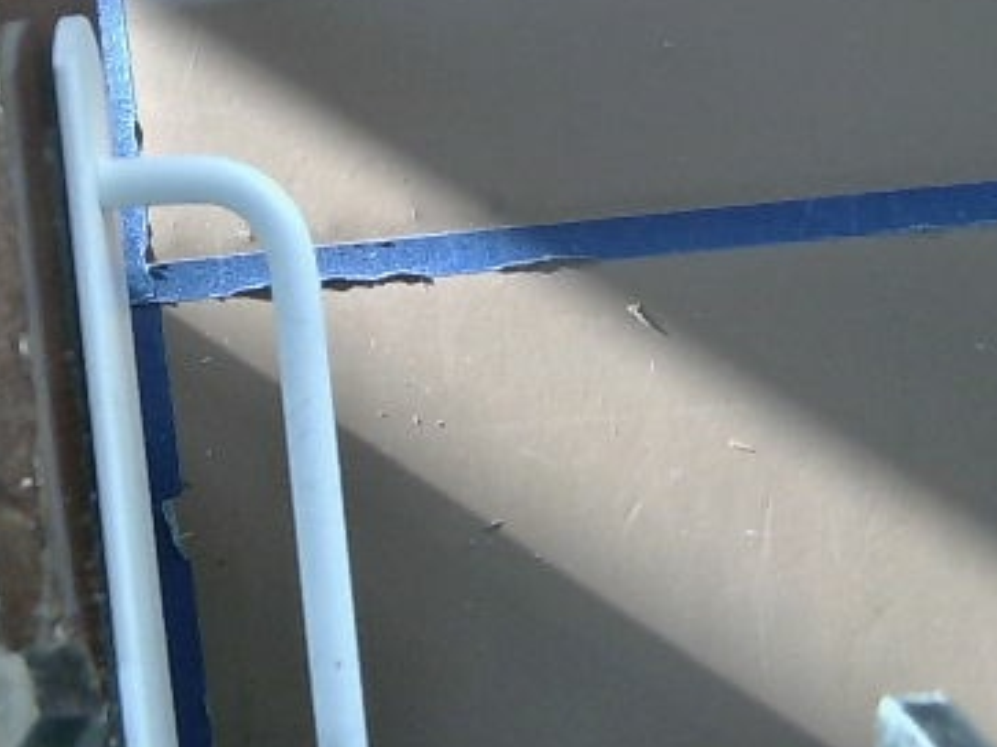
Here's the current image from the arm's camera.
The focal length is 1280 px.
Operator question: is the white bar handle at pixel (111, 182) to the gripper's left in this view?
Yes.
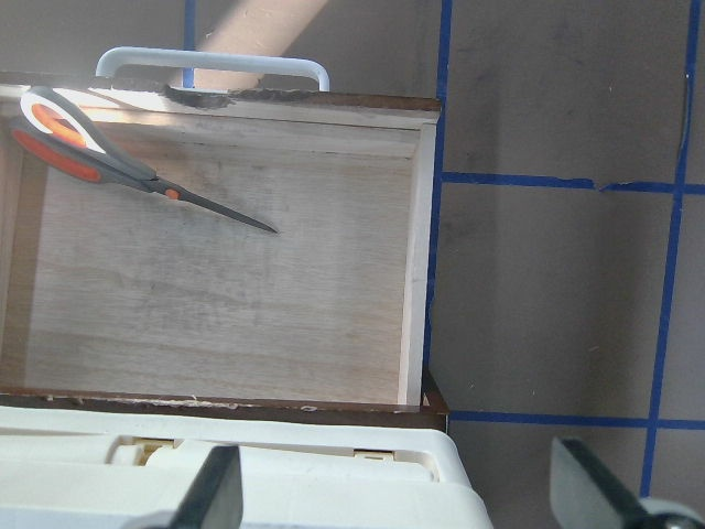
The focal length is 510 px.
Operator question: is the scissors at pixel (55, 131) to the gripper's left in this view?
Yes.
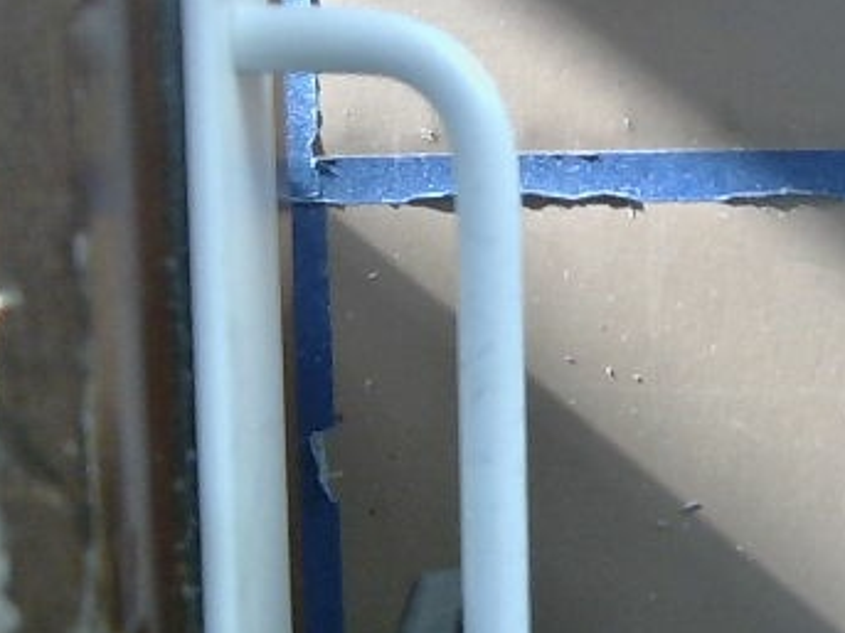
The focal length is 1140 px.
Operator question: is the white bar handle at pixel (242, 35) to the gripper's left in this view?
Yes.
